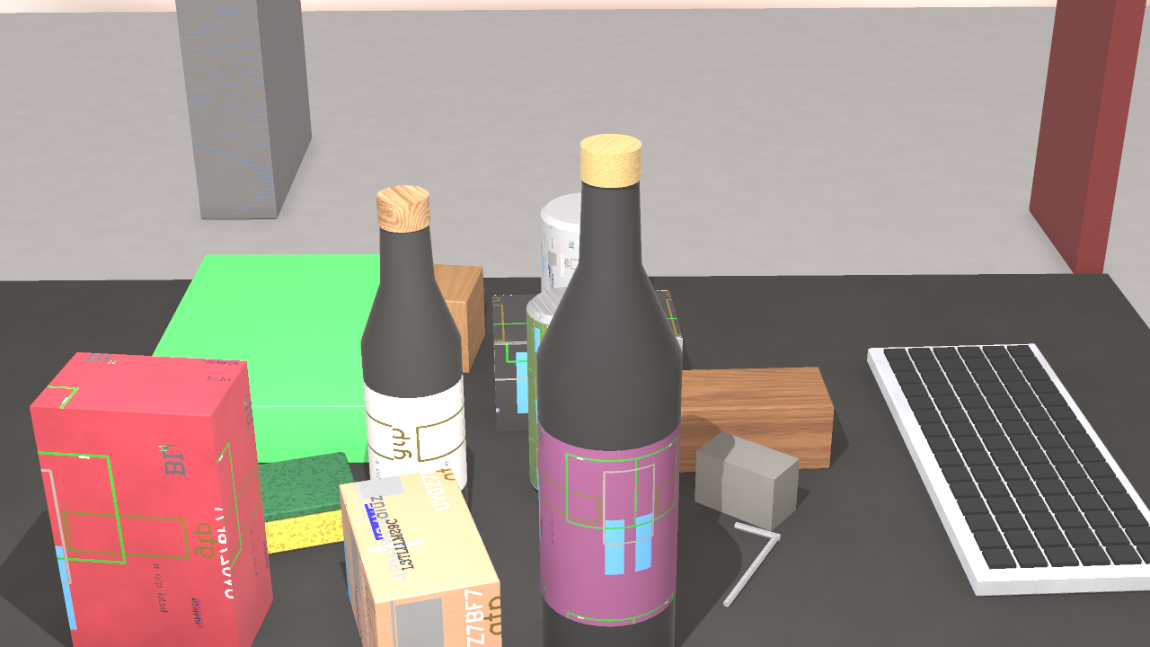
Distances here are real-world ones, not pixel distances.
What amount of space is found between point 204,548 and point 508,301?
1.175 feet

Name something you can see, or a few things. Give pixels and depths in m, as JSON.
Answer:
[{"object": "bottle", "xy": [609, 428], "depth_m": 0.784}]

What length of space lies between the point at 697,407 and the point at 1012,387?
0.252 m

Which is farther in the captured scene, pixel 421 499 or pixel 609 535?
pixel 421 499

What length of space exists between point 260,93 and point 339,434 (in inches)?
105.93

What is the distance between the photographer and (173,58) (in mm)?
4962

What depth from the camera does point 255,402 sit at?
3.454 feet

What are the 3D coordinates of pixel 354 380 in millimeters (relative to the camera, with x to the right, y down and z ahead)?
(-153, 40, 1080)

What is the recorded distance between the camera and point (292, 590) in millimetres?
936

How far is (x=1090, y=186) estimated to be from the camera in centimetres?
334.8

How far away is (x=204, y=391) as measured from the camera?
32.42 inches

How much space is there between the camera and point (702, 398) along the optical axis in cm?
104.5

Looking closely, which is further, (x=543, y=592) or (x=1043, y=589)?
(x=1043, y=589)

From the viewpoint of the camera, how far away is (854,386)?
3.812ft

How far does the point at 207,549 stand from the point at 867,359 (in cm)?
56.0

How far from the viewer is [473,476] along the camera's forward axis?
3.448 feet

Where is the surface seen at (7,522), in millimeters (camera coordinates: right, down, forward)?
(-366, 128, 1004)

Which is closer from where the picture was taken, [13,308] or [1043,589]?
[1043,589]
